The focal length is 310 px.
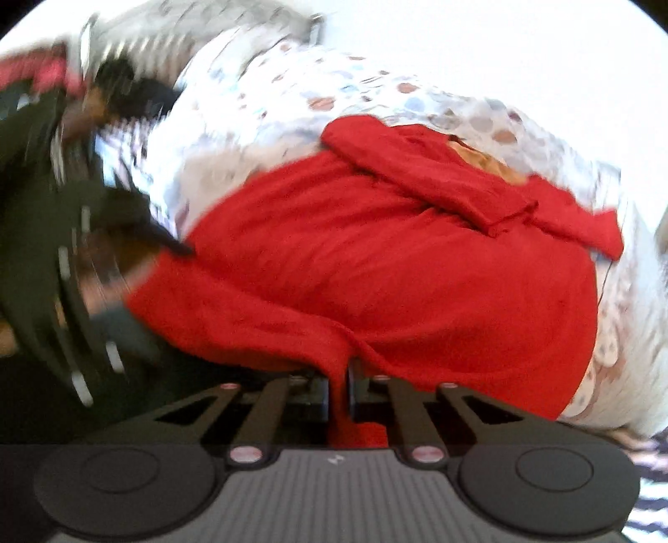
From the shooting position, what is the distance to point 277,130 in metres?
0.50

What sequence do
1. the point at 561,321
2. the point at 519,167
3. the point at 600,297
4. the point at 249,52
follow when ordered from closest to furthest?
the point at 561,321 < the point at 600,297 < the point at 519,167 < the point at 249,52

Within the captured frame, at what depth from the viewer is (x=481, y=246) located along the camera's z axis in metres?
0.22

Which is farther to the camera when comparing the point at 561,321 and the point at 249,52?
the point at 249,52

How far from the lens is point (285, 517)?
0.128ft

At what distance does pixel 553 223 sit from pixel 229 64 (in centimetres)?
106.5

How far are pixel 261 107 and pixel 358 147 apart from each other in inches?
19.03

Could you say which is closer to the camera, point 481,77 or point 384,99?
point 384,99

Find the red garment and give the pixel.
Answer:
[376, 272]

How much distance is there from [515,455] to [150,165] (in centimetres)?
63.9

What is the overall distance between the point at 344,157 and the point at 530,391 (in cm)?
32.3

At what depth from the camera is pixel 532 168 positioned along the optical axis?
1.672ft

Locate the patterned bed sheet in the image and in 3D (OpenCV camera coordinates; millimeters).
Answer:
(376,84), at (112, -592, 742)

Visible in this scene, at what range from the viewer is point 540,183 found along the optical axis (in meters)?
0.42

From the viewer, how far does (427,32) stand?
1213 millimetres

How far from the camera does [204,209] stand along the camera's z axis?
337 millimetres

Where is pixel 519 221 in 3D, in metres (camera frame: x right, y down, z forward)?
(0.177, -0.068, 0.259)

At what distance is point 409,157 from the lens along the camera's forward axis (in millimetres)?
346

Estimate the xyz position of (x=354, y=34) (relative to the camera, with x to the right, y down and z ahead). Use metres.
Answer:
(0.107, -1.615, 1.462)
